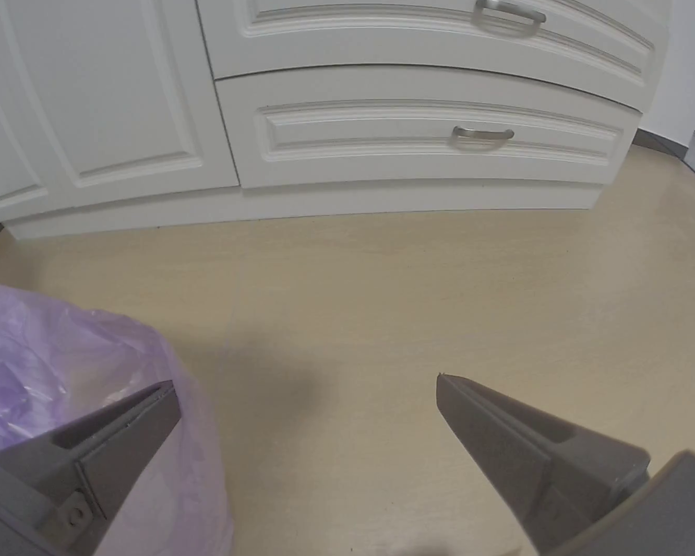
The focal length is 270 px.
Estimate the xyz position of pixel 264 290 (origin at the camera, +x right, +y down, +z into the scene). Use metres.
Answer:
(-0.122, 0.020, 0.391)

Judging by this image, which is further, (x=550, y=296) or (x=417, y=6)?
(x=550, y=296)

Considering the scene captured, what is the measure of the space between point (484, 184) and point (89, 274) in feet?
2.588

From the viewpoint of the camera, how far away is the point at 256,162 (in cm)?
38.4

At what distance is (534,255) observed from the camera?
44.7cm

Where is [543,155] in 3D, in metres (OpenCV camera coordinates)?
(0.368, -0.209, 0.415)

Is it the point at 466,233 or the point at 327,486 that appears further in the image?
the point at 466,233

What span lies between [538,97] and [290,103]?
386 mm

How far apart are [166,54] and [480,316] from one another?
22.15 inches

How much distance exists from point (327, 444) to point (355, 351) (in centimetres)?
11.4

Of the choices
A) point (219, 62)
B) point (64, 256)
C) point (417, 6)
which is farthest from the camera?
point (64, 256)

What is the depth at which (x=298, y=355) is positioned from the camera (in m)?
0.331

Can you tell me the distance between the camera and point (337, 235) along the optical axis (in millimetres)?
468

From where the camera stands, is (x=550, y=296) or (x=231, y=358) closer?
(x=231, y=358)

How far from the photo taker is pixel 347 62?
0.281m

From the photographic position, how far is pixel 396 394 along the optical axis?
1.005ft

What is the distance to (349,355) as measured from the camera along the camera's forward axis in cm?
33.5

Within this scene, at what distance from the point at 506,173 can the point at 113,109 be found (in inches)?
26.49

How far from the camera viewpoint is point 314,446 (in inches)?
10.52

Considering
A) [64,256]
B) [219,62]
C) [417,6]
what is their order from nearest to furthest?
[417,6] < [219,62] < [64,256]

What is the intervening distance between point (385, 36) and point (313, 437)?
1.558 ft

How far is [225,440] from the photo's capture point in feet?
0.861

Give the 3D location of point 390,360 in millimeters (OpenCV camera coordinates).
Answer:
(54, 101, 332)
